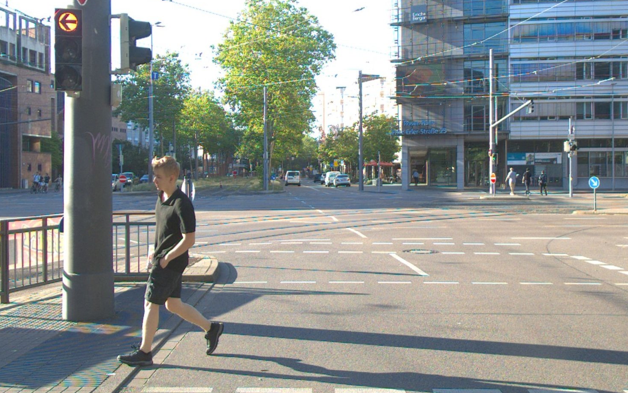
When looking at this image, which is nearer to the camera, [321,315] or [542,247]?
[321,315]

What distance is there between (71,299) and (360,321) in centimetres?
379

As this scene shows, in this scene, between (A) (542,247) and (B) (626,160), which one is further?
(B) (626,160)

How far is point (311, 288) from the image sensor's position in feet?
30.9

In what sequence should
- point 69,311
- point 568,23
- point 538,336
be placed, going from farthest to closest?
point 568,23
point 69,311
point 538,336

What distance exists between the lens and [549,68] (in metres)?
59.1

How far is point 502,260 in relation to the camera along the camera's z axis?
12694mm

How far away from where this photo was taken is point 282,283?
9.89 metres

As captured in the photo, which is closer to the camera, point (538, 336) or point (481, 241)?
point (538, 336)

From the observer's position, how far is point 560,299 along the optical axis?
345 inches

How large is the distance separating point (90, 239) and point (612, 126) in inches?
2299

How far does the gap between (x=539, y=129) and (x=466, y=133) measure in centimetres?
634

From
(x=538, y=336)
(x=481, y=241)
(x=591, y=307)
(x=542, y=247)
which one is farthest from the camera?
(x=481, y=241)

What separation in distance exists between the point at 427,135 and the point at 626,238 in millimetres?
47166

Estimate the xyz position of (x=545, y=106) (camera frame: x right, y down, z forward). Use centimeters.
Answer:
(2008, -740, 5928)

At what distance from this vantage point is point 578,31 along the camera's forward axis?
58663 mm

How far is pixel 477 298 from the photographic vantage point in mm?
8759

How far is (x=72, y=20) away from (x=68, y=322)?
2982 millimetres

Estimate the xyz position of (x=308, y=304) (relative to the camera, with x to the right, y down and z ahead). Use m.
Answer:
(-0.06, 1.23, 8.35)

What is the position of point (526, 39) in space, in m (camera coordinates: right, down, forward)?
(18.60, -13.09, 59.74)

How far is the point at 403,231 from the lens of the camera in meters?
18.8

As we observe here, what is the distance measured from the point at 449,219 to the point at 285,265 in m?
12.8

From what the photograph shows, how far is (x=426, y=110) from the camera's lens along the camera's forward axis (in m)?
63.7
